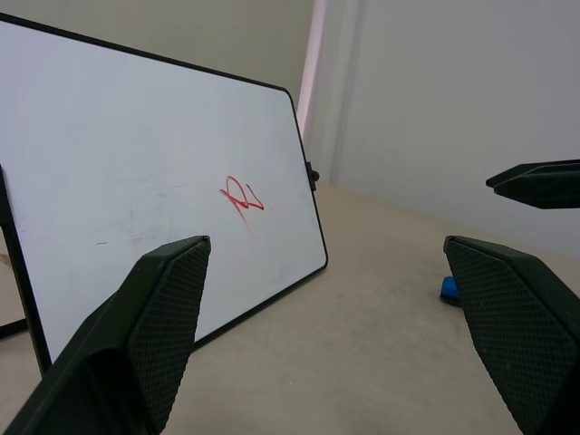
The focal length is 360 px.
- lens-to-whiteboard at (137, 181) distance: 0.213 m
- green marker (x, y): Not in frame
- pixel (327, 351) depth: 0.250 m
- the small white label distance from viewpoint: Can't see any small white label
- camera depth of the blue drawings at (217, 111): Can't see any blue drawings
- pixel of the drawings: (241, 197)
